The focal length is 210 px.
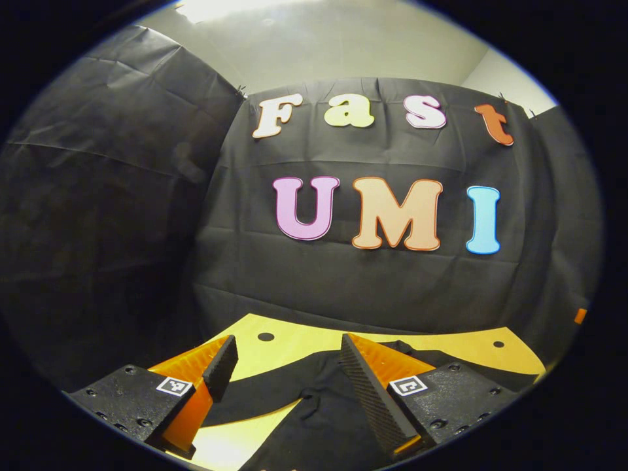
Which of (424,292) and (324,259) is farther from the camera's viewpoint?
(324,259)

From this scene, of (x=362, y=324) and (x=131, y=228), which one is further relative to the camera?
(x=362, y=324)

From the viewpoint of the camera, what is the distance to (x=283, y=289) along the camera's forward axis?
0.842m

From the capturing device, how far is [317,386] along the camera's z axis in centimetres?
32.9

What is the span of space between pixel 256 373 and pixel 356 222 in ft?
2.073

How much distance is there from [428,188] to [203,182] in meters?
0.995

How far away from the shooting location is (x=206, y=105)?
0.738m

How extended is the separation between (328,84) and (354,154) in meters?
0.530

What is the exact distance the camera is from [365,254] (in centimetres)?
73.5

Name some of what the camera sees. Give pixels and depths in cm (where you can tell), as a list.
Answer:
- black garment (324, 418)
- desk (279, 340): 53.2 cm

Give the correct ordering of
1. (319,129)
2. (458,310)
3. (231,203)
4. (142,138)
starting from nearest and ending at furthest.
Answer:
(142,138) < (458,310) < (319,129) < (231,203)

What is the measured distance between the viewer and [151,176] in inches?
22.03

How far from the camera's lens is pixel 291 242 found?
0.842 metres

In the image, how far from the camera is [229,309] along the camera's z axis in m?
0.900

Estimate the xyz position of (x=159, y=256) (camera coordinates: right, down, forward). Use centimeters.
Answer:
(-61.1, 9.3, 65.7)

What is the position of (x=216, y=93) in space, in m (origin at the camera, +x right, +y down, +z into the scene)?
(-0.494, -0.880, 0.764)

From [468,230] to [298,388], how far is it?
74.0cm

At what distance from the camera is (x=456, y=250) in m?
0.607
